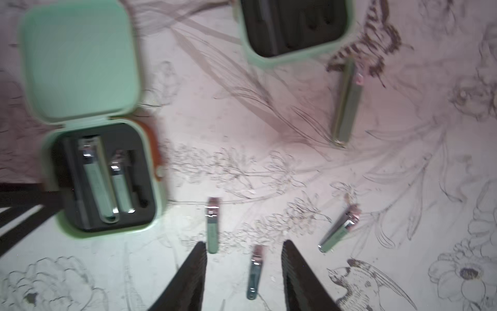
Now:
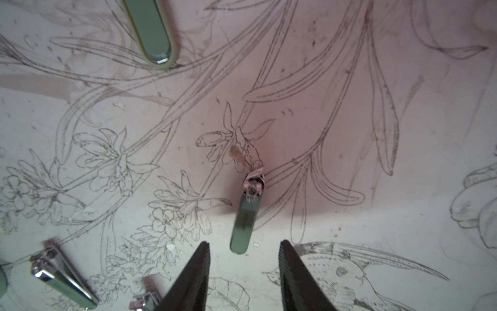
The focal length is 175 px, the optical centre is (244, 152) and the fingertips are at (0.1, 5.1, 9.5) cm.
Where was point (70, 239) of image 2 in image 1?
[228, 203]
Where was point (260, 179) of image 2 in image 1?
[356, 216]
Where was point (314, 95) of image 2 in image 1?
[392, 188]
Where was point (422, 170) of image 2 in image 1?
[423, 243]
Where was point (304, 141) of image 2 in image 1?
[379, 206]
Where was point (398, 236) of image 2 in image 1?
[402, 274]
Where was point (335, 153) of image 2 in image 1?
[390, 218]
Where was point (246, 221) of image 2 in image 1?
[340, 235]
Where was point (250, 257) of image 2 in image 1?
[325, 256]
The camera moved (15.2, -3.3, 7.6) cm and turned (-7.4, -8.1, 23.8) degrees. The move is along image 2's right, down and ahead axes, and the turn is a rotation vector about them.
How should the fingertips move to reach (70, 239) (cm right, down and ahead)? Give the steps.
Match in image 1: (228, 203)
Lens distortion: small
With the camera's turn undone = (228, 203) rotated by (7.4, 8.1, -23.8) degrees = (269, 177)
Disparity in x = 269 - 70 = 199 px
Pixels from centre = 269 - 244 = 25 px
Depth = (focal length × move right - pixels from centre × move ahead) / disparity = (175 × 15.2 - 25 × 7.6) / 199 = (2660 - 190) / 199 = 2470 / 199 = 12.4 cm
Right of the camera ≈ -12.4 cm
Down from the camera ≈ 5.8 cm
From the fingertips = (right, down, depth) - fingertips = (-12.4, 5.8, 12.4) - (0.1, 5.1, 9.5) = (-12.5, 0.7, 2.9) cm
Would closing now pinch that exact spot? no
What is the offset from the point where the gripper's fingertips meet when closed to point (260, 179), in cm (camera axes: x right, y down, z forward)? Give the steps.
Match in image 1: (356, 216)
Lens distortion: small
With the camera's turn undone = (356, 216) rotated by (7.4, 8.1, -23.8) degrees = (405, 138)
Disparity in x = 405 - 260 = 145 px
Pixels from centre = 405 - 244 = 161 px
Depth = (focal length × move right - pixels from centre × move ahead) / disparity = (175 × 15.2 - 161 × 7.6) / 145 = (2660 - 1223.6) / 145 = 1436.4 / 145 = 9.9 cm
Right of the camera = (x - centre x) × depth / focal length = (260 - 244) × 9.9 / 175 = 0.9 cm
Down from the camera = (y - centre y) × depth / focal length = (179 - 152) × 9.9 / 175 = 1.5 cm
From the fingertips = (right, down, depth) - fingertips = (0.9, 1.5, 9.9) - (0.1, 5.1, 9.5) = (0.8, -3.6, 0.4) cm
Would closing now pinch that exact spot? no
